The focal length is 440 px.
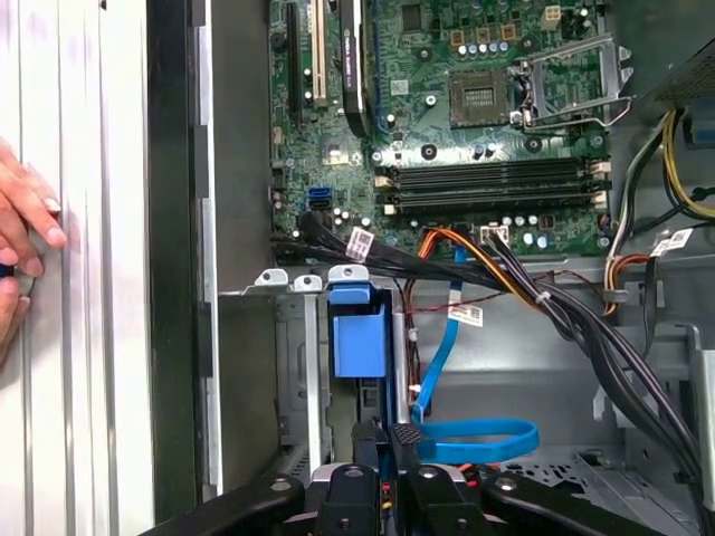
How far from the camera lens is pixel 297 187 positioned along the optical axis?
341mm

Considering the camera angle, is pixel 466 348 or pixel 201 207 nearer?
pixel 201 207

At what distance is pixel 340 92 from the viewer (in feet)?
1.11

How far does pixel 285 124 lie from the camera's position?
1.134 feet

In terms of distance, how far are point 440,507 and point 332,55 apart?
1.082 feet

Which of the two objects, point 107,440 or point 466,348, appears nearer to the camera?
point 466,348

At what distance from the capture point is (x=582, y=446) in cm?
32.3

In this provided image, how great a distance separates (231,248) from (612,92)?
0.876 feet

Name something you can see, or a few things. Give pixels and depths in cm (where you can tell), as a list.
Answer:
- blue cable (487,451)
- motherboard (482,124): 32.4 cm

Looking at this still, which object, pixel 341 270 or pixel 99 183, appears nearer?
pixel 341 270

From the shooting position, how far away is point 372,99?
30.2 cm

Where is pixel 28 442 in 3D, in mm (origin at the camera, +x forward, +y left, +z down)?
(386, 289, 149)

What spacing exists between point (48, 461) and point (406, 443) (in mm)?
384

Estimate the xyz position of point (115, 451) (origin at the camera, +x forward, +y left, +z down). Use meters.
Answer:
(0.375, 0.205, 0.152)

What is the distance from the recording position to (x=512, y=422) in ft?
0.67

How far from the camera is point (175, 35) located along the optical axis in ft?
0.62

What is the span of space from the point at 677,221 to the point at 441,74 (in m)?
0.20

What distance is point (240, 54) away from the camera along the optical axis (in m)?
0.28
